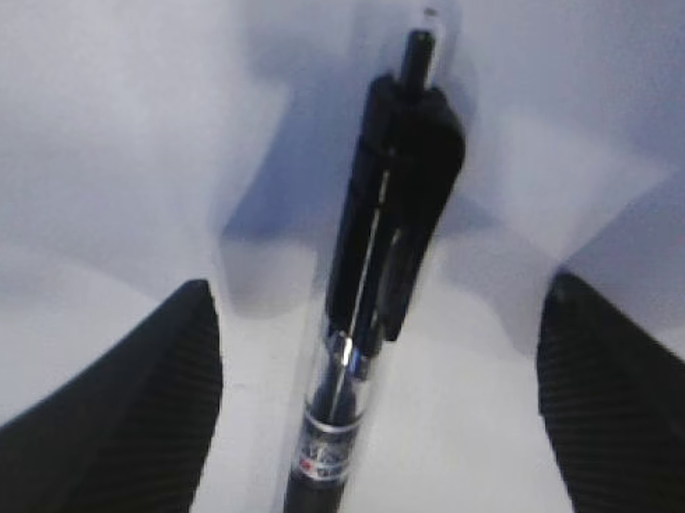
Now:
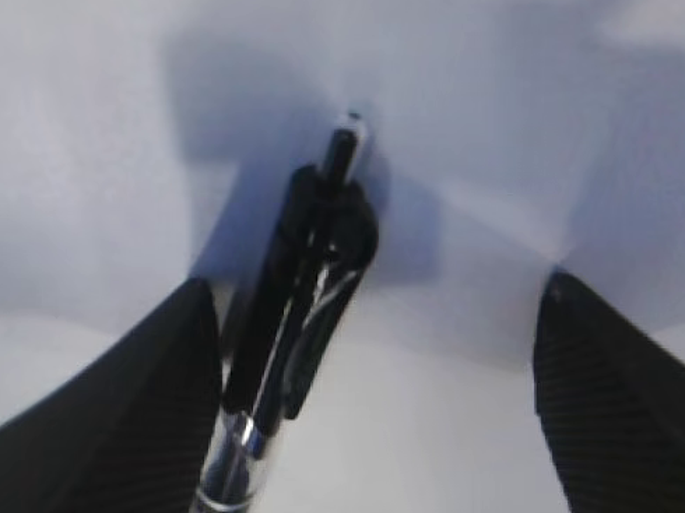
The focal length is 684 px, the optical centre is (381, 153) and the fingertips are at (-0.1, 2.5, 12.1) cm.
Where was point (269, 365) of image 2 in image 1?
[361, 285]
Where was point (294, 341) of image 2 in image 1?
[384, 260]
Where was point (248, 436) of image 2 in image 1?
[348, 358]
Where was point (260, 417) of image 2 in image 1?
[359, 337]
